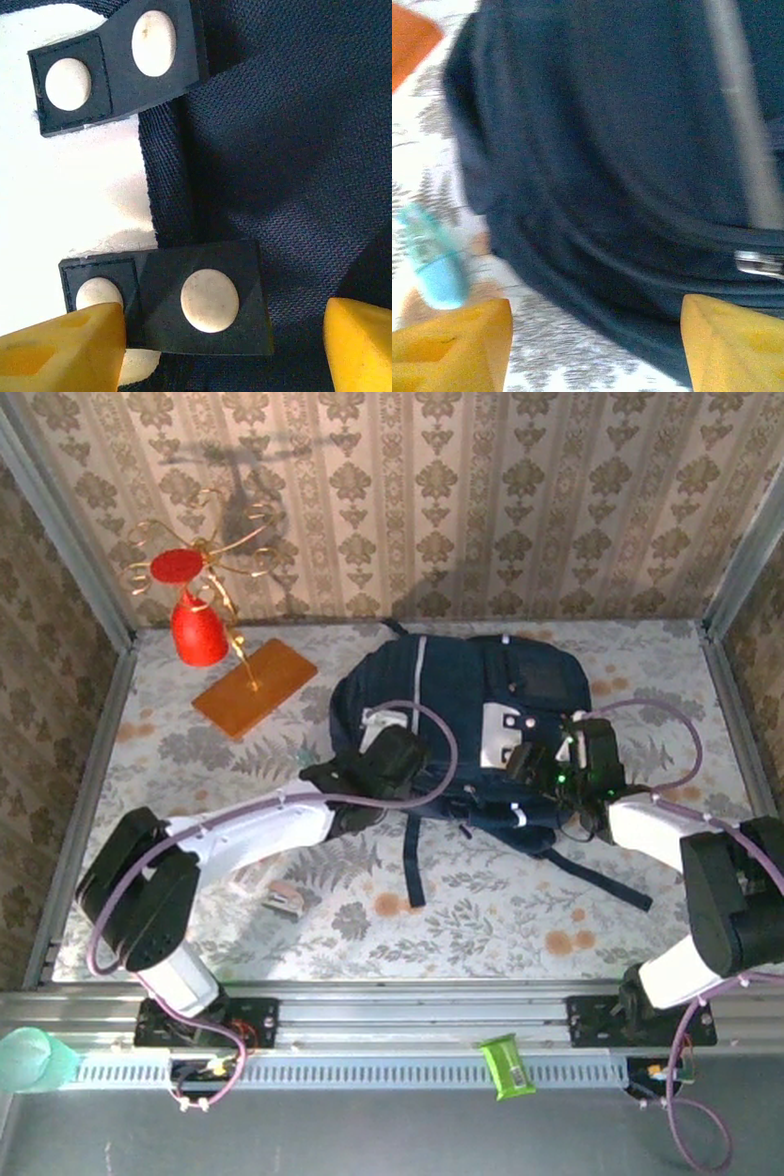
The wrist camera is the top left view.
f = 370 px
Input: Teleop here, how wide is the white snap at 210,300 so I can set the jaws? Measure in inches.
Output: 0.5 inches
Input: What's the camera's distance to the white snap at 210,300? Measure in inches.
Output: 3.2 inches
